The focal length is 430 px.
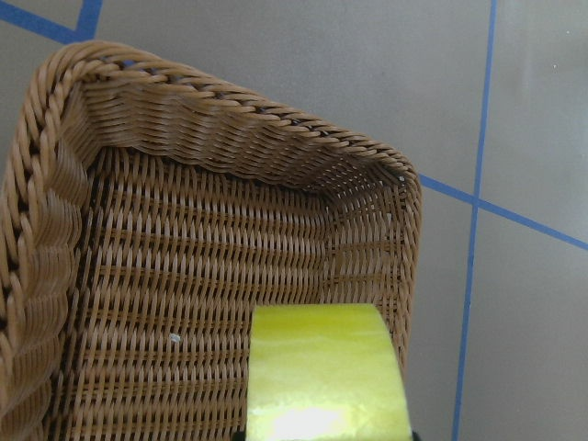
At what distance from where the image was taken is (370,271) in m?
0.31

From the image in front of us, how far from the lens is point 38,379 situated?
19.9cm

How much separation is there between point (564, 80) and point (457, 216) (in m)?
0.33

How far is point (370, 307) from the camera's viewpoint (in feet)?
0.51

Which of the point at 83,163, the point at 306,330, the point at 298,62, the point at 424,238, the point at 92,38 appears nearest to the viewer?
the point at 306,330

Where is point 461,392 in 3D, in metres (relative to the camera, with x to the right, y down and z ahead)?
(0.176, 0.179, 0.446)

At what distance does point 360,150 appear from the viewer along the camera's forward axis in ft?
0.89

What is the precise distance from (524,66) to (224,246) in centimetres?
47.9

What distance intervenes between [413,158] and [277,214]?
0.18 meters

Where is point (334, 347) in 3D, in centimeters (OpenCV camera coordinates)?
(1.3, 3.9, 13.4)

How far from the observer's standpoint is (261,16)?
0.32 m

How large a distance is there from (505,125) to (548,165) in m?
0.11

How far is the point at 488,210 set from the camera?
0.48m

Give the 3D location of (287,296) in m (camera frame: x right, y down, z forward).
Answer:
(-0.005, 0.053, 0.303)

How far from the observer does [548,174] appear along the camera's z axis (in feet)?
1.87

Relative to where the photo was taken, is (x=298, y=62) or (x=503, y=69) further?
(x=503, y=69)

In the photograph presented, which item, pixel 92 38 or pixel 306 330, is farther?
pixel 92 38

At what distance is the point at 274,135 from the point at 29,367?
168 millimetres

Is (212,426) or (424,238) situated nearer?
(212,426)

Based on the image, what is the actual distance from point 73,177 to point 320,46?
225 millimetres

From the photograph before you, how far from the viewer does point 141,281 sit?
247mm

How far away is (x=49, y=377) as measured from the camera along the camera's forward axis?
0.702 ft

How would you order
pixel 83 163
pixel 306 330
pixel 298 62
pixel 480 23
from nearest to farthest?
1. pixel 306 330
2. pixel 83 163
3. pixel 298 62
4. pixel 480 23
